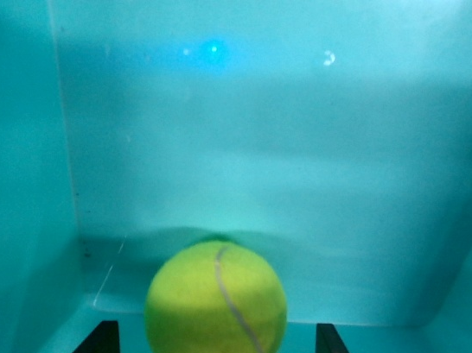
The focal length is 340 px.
1. how far left right up down to get on the blue bin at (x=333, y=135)
I need it in cm. Round it.
6 right and 9 up
2. please estimate depth for the blue bin
I need it in cm. Round it.
16
3. The ball — depth? I need it in cm. Round it.
16
